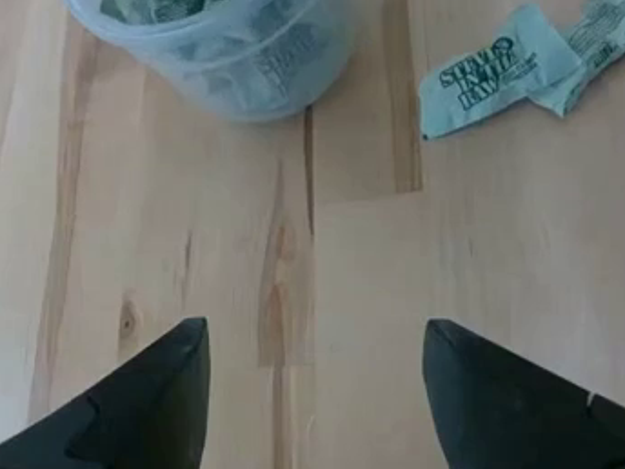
Is the gap between the fingertips and the green packet at [527, 60] smaller than 300 millimetres? Return JSON.
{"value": true}
